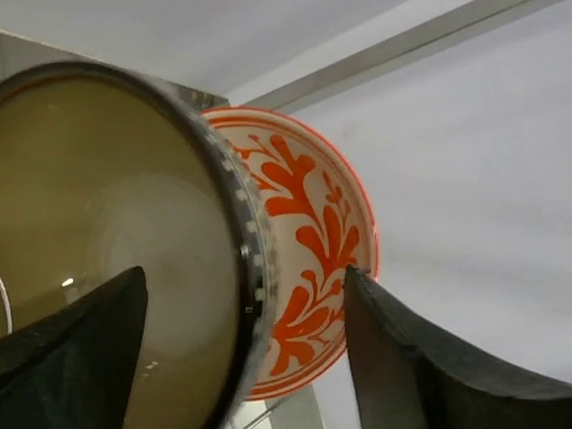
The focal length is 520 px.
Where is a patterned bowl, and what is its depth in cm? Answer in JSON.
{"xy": [319, 209], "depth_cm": 23.0}
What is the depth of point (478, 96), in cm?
31.2
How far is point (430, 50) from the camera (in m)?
0.23
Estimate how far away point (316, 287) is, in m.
0.23
